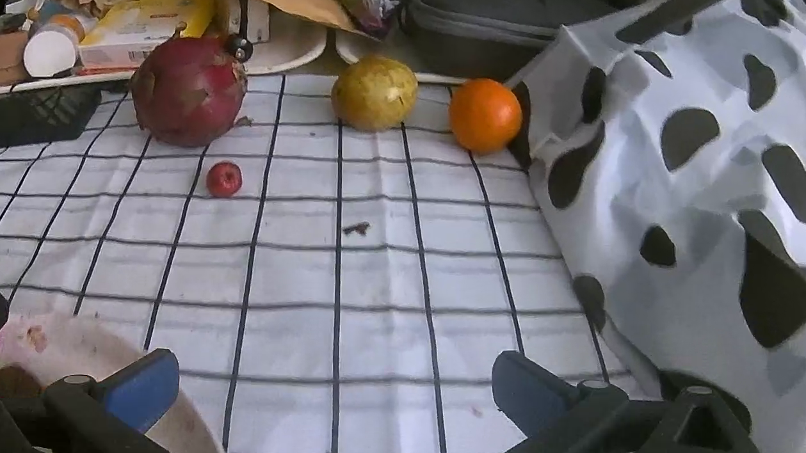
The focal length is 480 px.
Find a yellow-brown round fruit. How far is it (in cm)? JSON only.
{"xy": [376, 91], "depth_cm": 30.4}
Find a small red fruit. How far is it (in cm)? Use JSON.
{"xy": [223, 181], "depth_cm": 28.0}
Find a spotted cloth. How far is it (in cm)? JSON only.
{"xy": [686, 143], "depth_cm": 23.5}
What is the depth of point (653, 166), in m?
0.242
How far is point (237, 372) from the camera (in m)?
0.211
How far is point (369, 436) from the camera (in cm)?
19.2
